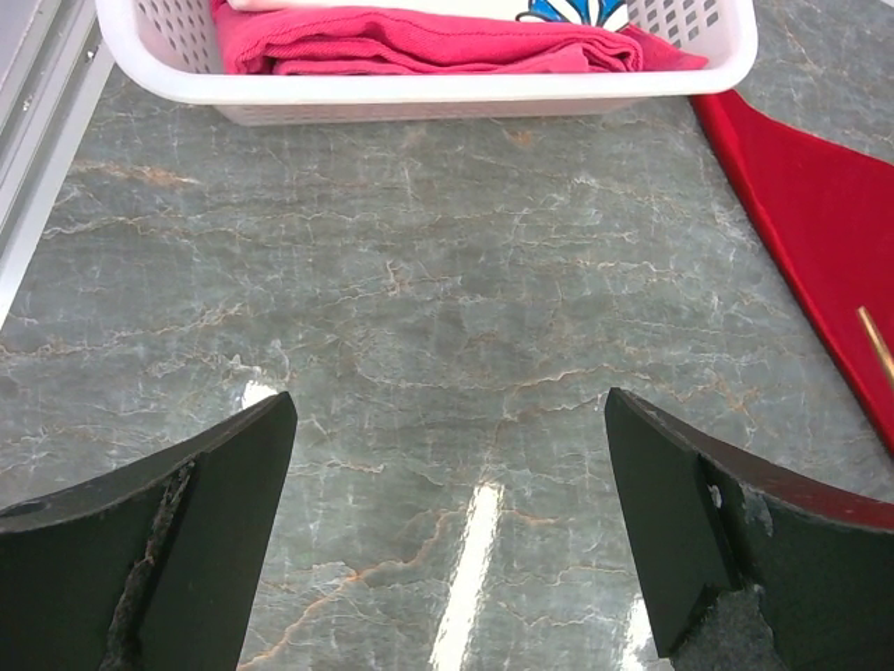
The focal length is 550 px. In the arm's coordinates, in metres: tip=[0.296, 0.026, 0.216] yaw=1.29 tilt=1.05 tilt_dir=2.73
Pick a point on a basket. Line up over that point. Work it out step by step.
Basket: pixel (162, 41)
Going straight down, the gripper lands at: (377, 417)
Offset right in the picture ~ -0.116 m
Offset up in the picture ~ 0.180 m
Picture right, in the arm's axes = (cos(yaw), sin(yaw)) = (cos(1.29), sin(1.29)) = (0.277, 0.961)
Picture up, in the arm's axes = (-sin(yaw), cos(yaw)) = (-0.961, 0.277)
Move = offset right * picture right + offset up * picture up = -0.116 * (0.277, 0.961) + 0.180 * (-0.961, 0.277) = (-0.205, -0.062) m
Goal = tip + move = (0.296, 0.026) + (-0.205, -0.062) = (0.091, -0.036) m
Length of the move = sqrt((-0.205)**2 + (-0.062)**2) = 0.214 m
Lined up before moving (within 0.02 m)? 0.214 >= 0.02, so no
